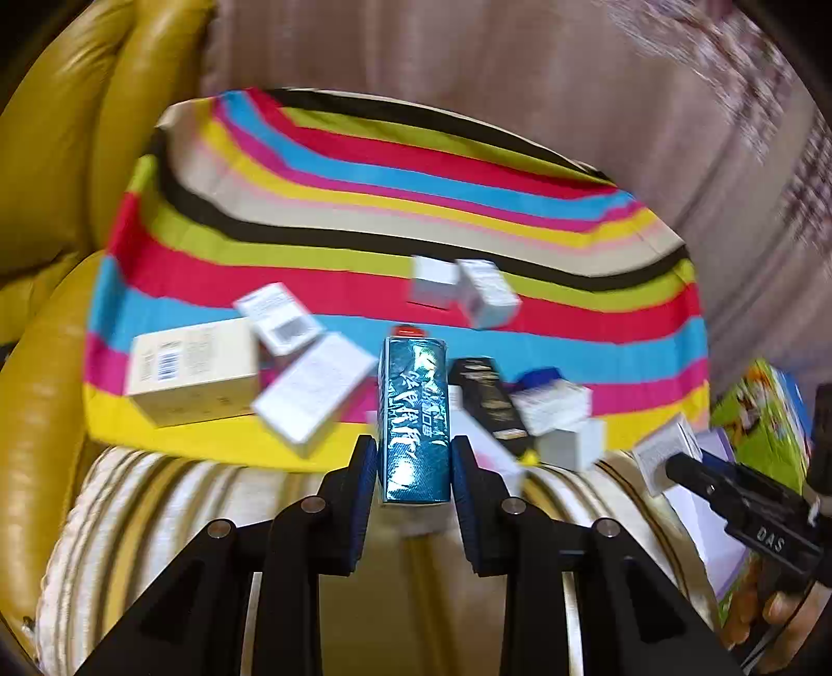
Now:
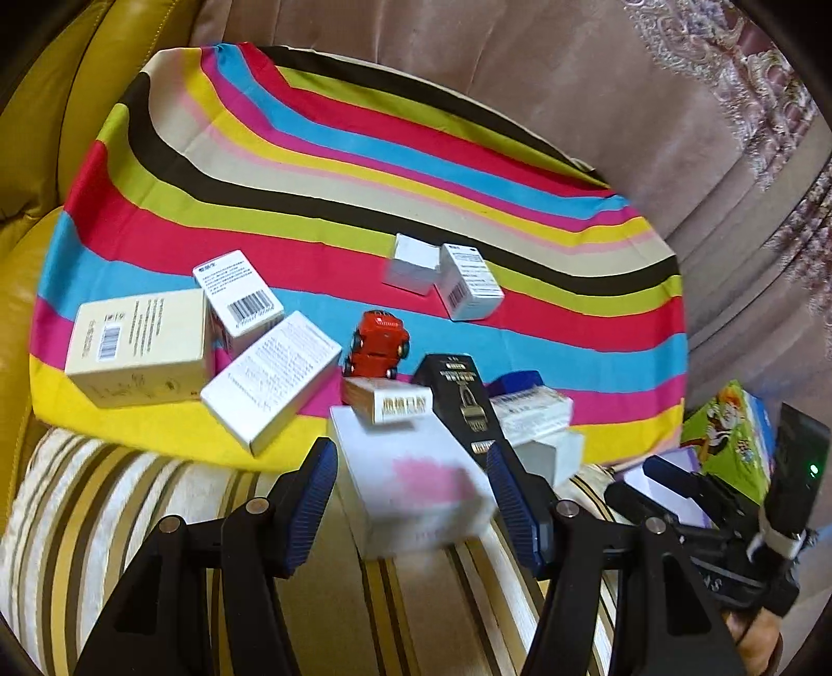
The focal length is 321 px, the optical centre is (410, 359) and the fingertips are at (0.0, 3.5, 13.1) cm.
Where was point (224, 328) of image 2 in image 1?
[269, 349]
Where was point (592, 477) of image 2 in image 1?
[618, 461]
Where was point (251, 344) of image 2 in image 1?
[294, 361]
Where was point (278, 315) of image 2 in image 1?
[316, 336]
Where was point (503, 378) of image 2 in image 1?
[523, 375]
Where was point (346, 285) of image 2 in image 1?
[374, 306]
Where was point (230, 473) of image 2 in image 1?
[284, 474]
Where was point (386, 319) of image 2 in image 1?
[413, 331]
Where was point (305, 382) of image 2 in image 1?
[344, 390]
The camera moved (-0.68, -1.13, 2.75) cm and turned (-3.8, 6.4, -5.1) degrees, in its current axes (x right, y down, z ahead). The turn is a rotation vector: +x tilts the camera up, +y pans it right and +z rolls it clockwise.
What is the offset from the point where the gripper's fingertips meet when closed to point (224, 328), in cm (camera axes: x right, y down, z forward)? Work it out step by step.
Match in image 1: (269, 349)
Lens distortion: too large to triangulate
Depth ≈ 17.0 cm
Right of the camera ≈ -11.2 cm
Down from the camera ≈ -1.9 cm
From the fingertips = (right, down, depth) − fingertips = (-11.2, -1.9, 17.0) − (0.0, 3.5, 13.1) = (-11.2, -5.4, 3.9) cm
Between the fingers? no
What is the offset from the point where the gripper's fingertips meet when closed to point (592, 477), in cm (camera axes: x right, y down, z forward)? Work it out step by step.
Match in image 1: (618, 461)
Lens distortion: too large to triangulate
Depth ≈ 22.9 cm
Right of the camera ≈ 15.5 cm
Down from the camera ≈ 10.1 cm
From the fingertips = (right, down, depth) − fingertips = (15.5, 10.1, 22.9) − (0.0, 3.5, 13.1) = (15.5, 6.6, 9.8) cm
Between the fingers? no
